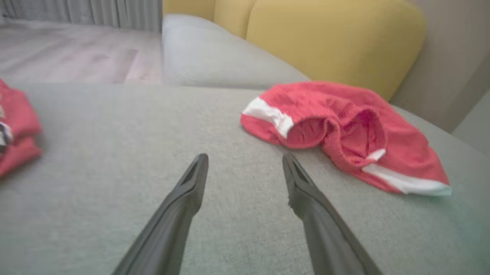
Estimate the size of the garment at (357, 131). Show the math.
Real span ≈ 24.4 cm
Edges: (264, 93), (442, 167)
Span in the image = sqrt((442 - 264)^2 + (167 - 93)^2) = 193 px
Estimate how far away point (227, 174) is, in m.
0.190
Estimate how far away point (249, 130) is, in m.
0.250
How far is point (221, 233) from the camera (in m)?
0.145
